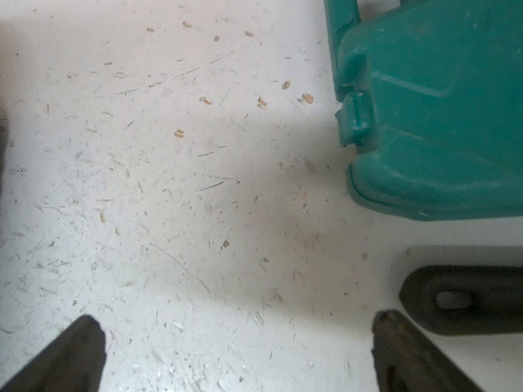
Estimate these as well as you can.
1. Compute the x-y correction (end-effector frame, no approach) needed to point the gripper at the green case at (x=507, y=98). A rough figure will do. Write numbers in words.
right nine centimetres / up six centimetres
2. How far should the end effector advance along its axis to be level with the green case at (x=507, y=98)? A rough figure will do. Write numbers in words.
five centimetres
